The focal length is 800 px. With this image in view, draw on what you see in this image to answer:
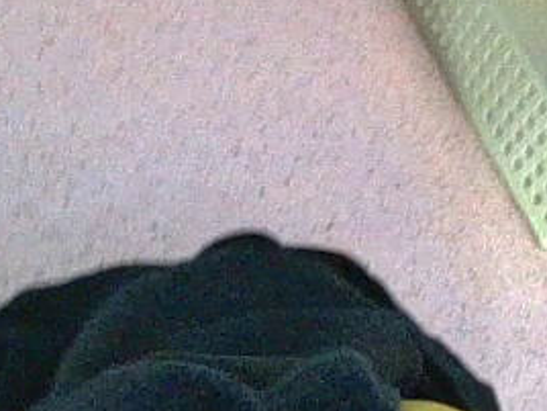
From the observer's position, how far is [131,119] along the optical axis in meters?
0.491

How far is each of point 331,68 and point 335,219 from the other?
13.2 cm

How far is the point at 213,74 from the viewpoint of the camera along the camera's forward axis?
532 mm

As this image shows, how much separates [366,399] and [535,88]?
0.480 metres

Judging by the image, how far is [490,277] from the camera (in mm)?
519

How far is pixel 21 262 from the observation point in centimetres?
42.1

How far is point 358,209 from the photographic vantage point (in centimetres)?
51.2

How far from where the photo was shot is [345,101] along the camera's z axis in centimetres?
56.2

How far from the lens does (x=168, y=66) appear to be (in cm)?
52.3

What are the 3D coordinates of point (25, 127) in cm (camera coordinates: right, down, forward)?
(-13.6, -4.4, 46.3)

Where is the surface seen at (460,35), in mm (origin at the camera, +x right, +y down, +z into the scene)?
(142, -129, 585)

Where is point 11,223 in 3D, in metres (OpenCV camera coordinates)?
(-0.132, 0.008, 0.430)

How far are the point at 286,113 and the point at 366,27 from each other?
0.413 ft

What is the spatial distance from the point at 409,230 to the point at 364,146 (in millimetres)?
68

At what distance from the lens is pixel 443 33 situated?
0.603 metres

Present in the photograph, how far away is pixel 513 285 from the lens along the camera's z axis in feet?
1.711
